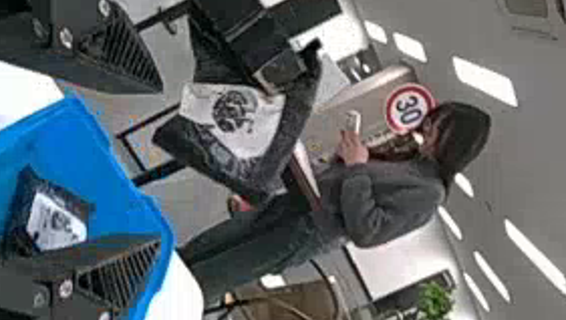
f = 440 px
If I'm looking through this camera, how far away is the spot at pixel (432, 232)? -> 9.91 m
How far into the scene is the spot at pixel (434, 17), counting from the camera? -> 4.92 m
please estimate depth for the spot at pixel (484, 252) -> 7.25 m
